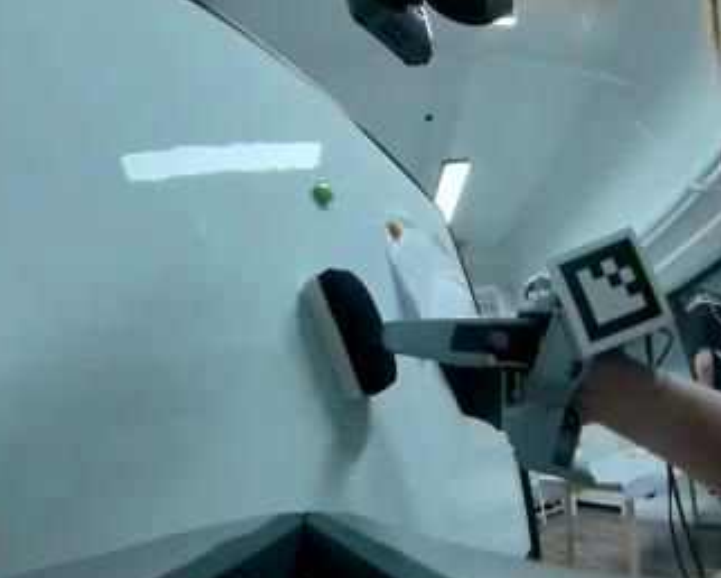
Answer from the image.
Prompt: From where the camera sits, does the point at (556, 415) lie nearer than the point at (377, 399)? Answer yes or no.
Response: yes

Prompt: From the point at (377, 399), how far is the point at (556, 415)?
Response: 15.8 cm

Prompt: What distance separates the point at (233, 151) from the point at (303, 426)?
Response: 24.4 cm

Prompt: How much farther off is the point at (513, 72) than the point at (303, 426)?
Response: 212.0 cm

